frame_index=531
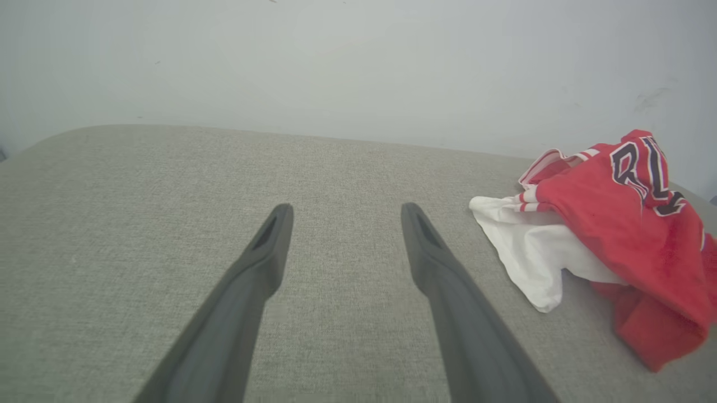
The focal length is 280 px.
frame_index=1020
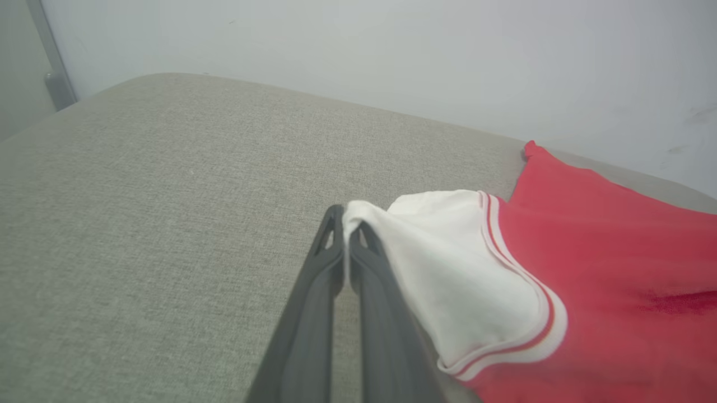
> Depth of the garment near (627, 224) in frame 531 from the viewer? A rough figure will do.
Around 20 centimeters.
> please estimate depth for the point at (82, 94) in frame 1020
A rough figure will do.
62 centimeters, roughly.
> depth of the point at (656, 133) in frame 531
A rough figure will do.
Its depth is about 63 centimeters.
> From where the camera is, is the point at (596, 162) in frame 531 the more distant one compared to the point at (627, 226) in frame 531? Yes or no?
Yes
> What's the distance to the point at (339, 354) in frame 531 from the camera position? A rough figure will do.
That's 16 centimeters.
